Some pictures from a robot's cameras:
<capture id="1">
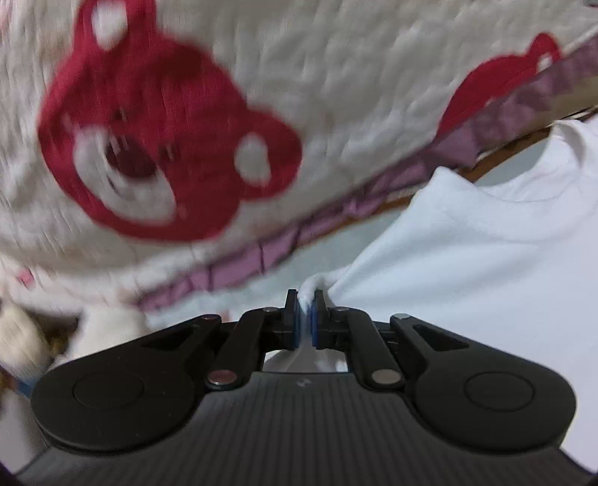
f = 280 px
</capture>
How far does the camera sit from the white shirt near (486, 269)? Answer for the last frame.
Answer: 139 millimeters
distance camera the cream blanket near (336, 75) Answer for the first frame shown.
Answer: 180 millimeters
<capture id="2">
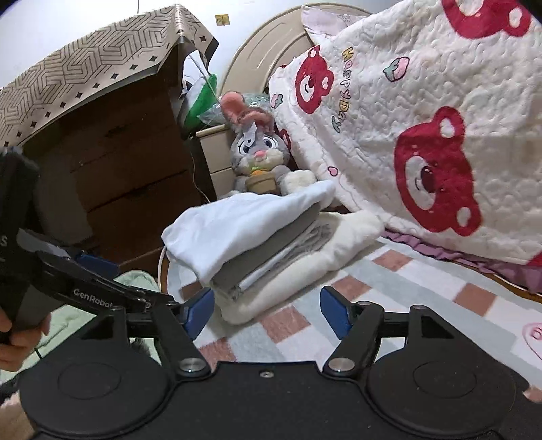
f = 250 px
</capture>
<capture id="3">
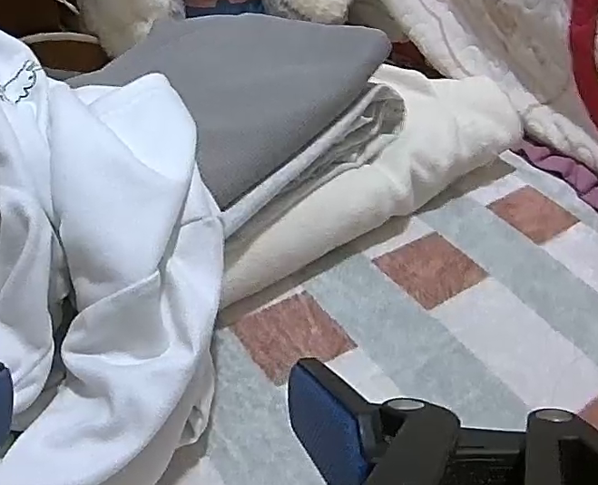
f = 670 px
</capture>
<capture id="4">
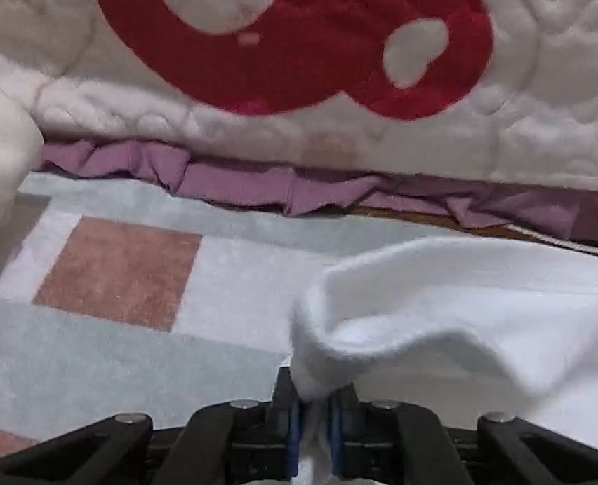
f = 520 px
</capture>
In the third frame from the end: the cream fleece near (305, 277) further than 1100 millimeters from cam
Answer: no
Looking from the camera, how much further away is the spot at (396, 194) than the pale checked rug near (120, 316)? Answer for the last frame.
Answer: 89 millimeters
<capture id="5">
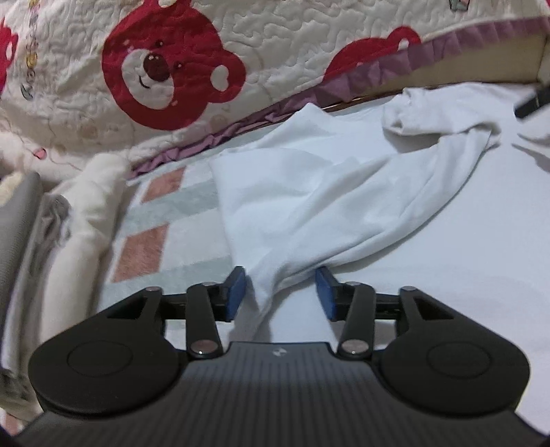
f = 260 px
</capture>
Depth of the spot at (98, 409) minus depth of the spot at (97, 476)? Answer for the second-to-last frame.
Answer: 109 millimeters
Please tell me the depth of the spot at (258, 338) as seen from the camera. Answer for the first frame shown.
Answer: 82 millimeters
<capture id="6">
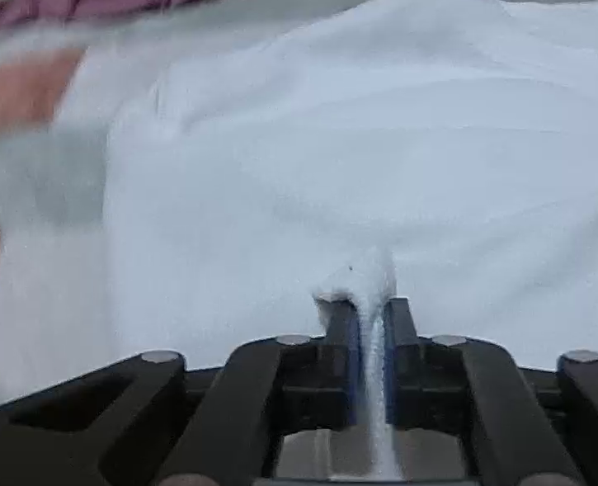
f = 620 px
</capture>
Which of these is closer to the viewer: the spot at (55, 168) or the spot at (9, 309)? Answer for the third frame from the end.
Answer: the spot at (9, 309)
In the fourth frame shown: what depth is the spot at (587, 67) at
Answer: 239 millimeters
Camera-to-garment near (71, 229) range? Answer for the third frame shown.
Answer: 343 millimeters
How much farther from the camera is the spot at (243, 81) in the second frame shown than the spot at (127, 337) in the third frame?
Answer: 715 millimeters
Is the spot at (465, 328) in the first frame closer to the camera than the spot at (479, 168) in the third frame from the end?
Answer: yes
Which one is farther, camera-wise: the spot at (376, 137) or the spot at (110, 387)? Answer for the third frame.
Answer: the spot at (376, 137)
